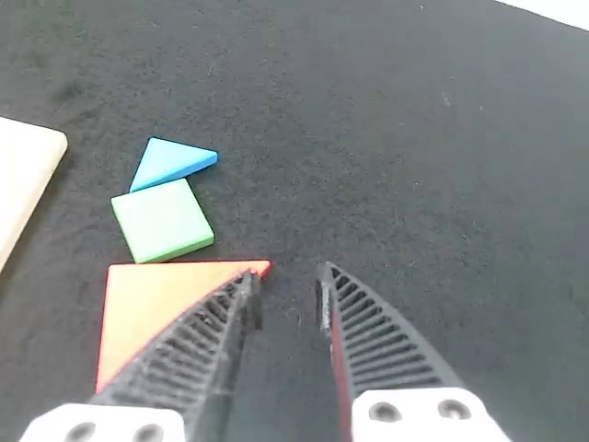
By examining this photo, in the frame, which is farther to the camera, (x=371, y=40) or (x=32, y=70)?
(x=371, y=40)

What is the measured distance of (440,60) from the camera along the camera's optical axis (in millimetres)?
298

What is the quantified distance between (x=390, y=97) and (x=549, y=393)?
0.605 feet

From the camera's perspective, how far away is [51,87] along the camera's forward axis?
0.212m

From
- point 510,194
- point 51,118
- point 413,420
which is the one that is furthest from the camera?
point 510,194

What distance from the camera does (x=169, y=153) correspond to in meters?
0.201

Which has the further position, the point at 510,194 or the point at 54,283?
the point at 510,194

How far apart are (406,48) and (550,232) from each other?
0.154m

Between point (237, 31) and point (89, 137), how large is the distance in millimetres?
116

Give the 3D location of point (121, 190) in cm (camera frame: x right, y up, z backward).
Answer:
(-7.8, 1.1, -19.5)

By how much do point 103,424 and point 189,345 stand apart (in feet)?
0.082

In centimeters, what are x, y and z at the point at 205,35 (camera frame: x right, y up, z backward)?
(-5.1, 10.9, -25.4)

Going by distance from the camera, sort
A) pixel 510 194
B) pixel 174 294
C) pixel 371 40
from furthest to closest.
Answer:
pixel 371 40 → pixel 510 194 → pixel 174 294

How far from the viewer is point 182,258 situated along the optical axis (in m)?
0.188

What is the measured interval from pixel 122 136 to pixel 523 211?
0.228 metres

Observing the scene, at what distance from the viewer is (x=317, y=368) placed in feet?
0.589

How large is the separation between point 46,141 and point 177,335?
143 mm

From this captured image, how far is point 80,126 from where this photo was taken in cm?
20.5

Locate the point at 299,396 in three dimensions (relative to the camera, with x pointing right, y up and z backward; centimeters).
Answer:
(0.4, -7.5, -17.3)

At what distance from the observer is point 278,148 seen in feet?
0.746

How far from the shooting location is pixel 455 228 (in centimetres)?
23.0

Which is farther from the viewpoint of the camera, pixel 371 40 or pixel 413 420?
pixel 371 40

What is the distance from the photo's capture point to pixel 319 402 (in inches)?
6.84
